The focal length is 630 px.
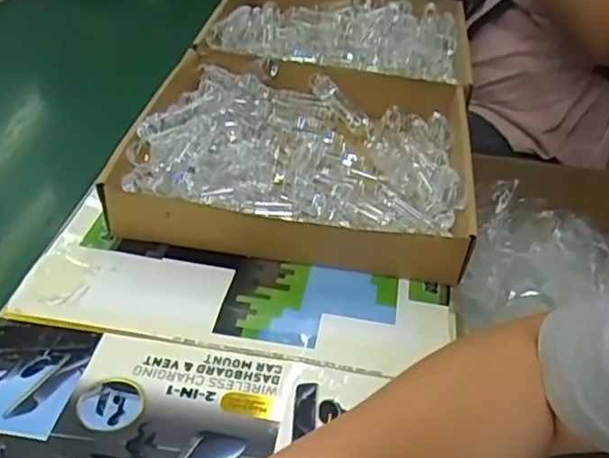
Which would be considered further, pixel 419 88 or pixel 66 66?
pixel 66 66

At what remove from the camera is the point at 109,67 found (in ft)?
5.63

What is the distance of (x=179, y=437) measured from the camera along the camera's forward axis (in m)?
0.40

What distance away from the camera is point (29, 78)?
167.2 centimetres

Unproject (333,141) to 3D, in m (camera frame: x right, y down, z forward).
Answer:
(0.030, -0.089, 0.638)

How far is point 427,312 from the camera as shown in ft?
1.65

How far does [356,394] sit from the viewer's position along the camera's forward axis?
0.44m

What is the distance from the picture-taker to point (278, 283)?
1.686 feet

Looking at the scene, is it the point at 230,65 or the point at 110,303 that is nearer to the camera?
the point at 110,303

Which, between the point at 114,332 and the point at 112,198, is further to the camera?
the point at 112,198

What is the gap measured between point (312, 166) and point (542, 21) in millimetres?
503

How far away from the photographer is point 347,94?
0.70 m

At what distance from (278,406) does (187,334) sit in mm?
91

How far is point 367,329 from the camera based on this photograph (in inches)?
18.92

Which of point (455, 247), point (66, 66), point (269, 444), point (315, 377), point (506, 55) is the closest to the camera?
point (269, 444)

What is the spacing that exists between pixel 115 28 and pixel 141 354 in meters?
1.32

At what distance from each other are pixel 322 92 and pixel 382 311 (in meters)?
0.30

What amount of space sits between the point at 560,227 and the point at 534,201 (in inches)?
1.94

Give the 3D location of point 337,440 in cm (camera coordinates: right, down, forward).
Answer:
(1.7, 11.3, 33.2)

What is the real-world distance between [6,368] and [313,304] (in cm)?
22.1

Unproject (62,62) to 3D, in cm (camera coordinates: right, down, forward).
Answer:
(-62.4, -43.0, 165.9)

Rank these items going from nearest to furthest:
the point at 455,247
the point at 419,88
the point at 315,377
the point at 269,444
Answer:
the point at 269,444
the point at 315,377
the point at 455,247
the point at 419,88

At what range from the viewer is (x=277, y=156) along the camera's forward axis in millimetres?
583
